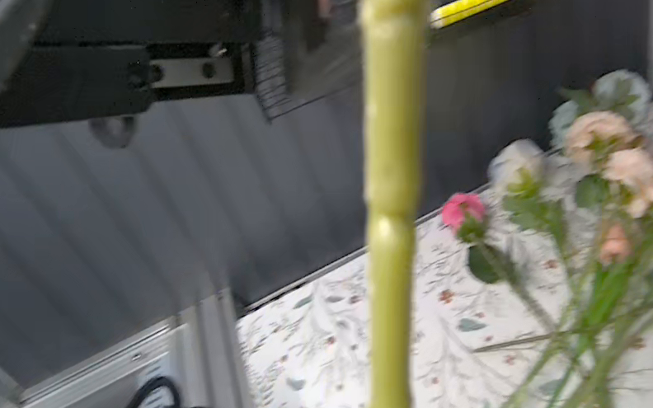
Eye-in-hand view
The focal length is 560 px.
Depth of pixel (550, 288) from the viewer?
0.591 m

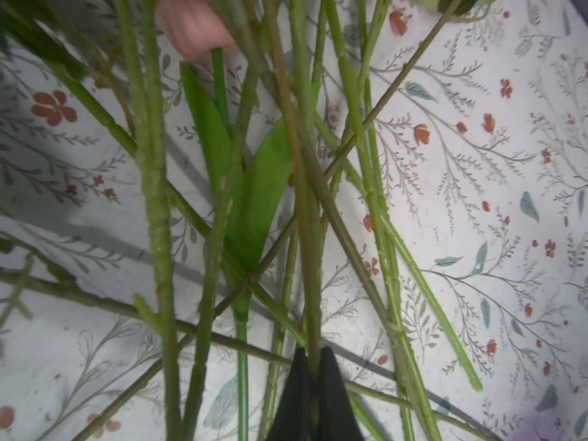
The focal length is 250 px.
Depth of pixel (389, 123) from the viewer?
0.163 m

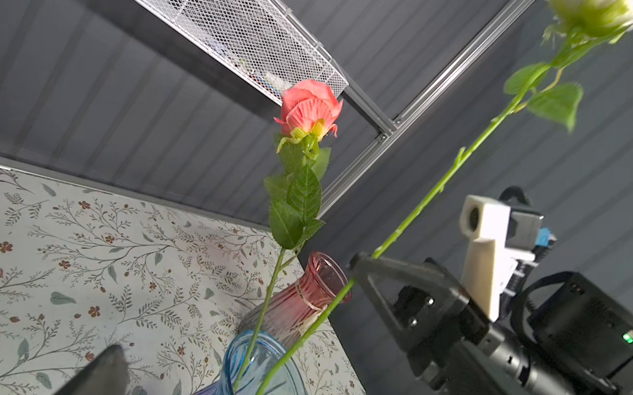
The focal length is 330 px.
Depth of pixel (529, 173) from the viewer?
0.783 m

